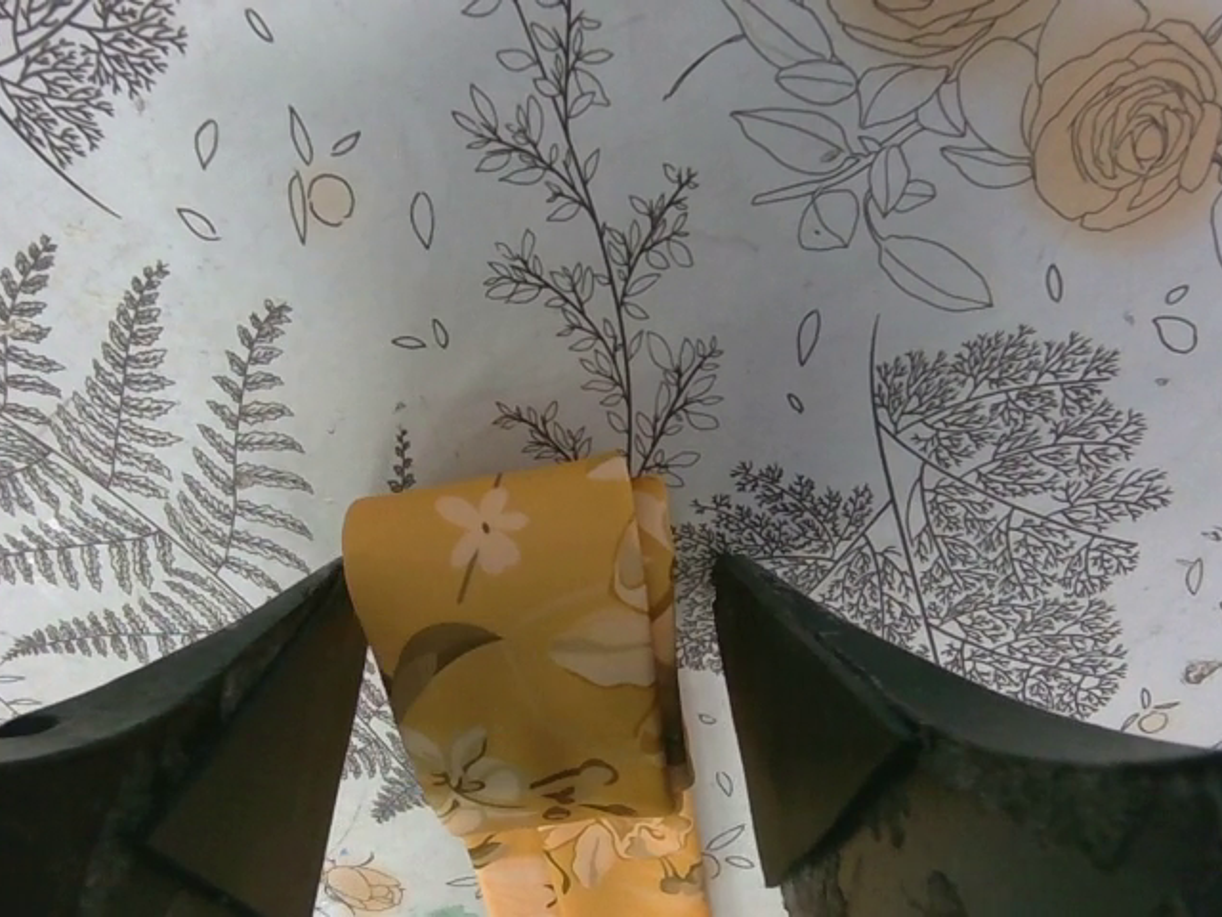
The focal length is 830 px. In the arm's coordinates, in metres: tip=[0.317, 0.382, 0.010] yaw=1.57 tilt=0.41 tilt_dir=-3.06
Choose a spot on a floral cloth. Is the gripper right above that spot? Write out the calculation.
Floral cloth: at (510, 564)
Where the gripper would land: (540, 569)
Gap right in the image ~ -0.002 m
Gap up in the image ~ 0.020 m
Image right, in the arm's axes = (cos(yaw), sin(yaw)) = (cos(1.57), sin(1.57)) = (0.001, 1.000)
Image up, in the arm's axes = (-sin(yaw), cos(yaw)) = (-1.000, 0.001)
Move = gap right * image right + gap up * image up = -0.002 * (0.001, 1.000) + 0.020 * (-1.000, 0.001) = (-0.020, -0.002) m
Goal = tip + move = (0.317, 0.382) + (-0.020, -0.002) = (0.297, 0.380) m
Distance to move = sqrt((-0.020)**2 + (-0.002)**2) = 0.02010 m
Lined up (within 0.02 m)? 0.02010 >= 0.02, so no
